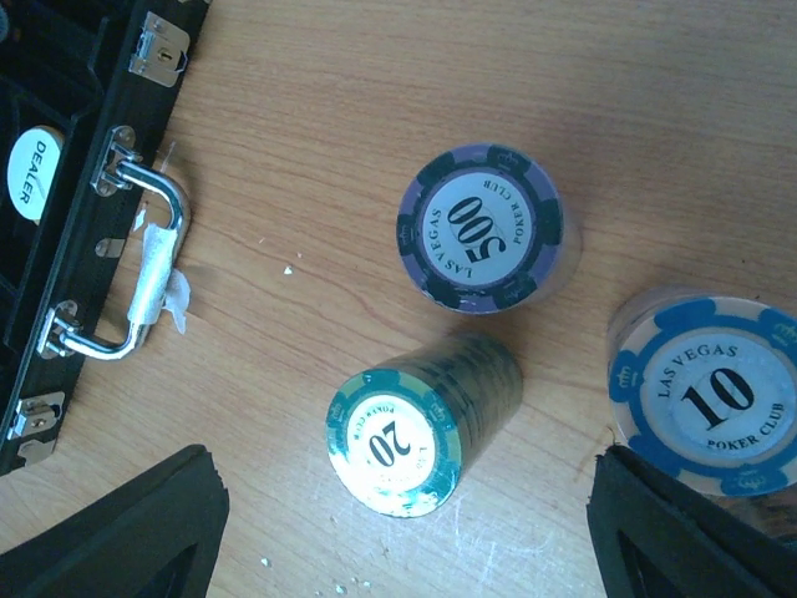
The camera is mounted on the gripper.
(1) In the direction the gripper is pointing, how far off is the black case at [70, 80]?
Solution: 21.0 cm
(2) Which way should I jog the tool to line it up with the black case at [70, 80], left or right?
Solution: left
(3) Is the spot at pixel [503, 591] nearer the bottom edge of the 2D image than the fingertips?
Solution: yes
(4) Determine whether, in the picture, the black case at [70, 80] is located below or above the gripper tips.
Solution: above
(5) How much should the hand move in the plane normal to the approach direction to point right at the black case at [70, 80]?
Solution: left by 18.2 cm; up by 6.5 cm
